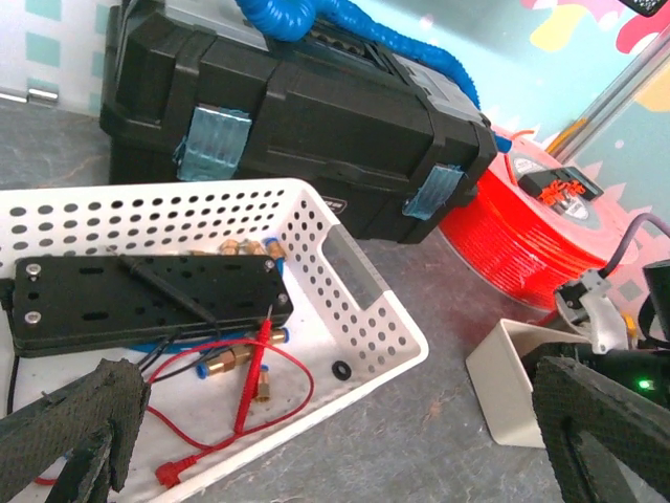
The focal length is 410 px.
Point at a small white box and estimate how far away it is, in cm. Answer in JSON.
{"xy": [504, 388], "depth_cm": 39.9}
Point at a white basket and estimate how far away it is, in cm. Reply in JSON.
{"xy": [171, 217], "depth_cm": 35.4}
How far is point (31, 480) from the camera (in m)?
0.064
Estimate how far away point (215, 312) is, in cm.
33.2
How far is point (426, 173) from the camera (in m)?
0.464
